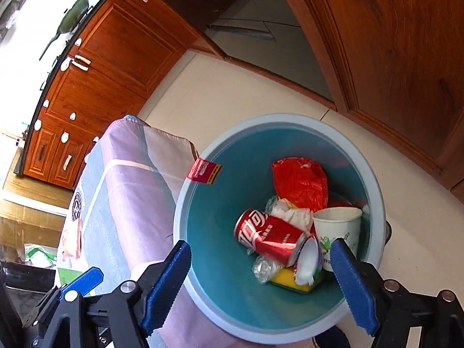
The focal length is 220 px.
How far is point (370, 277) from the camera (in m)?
0.07
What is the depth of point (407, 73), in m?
0.22
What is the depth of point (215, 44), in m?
0.76
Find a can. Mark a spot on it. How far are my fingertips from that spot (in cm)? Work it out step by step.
Where the fingertips would meet: at (262, 246), depth ≈ 12.9 cm
Can: at (270, 237), depth ≈ 28.8 cm
Forward = object depth - fingertip depth = 28.8 - 12.9 = 15.9 cm
Right of the fingertips ≈ 1.2 cm
Down from the fingertips ≈ 3.1 cm
Total distance = sqrt(forward^2 + right^2 + down^2) = sqrt(15.9^2 + 1.2^2 + 3.1^2) = 16.2 cm
